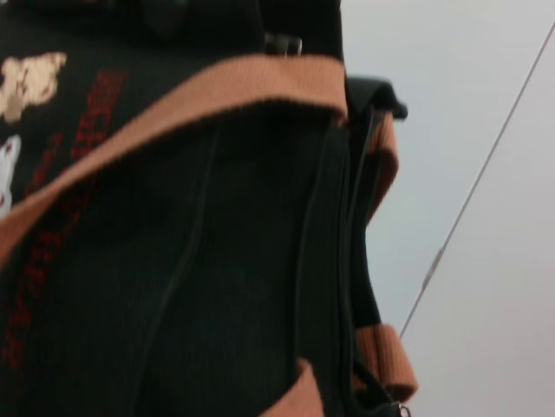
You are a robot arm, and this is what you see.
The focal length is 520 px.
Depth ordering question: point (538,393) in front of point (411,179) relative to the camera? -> yes
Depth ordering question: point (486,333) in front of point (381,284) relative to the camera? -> yes
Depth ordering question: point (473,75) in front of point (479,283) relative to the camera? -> no
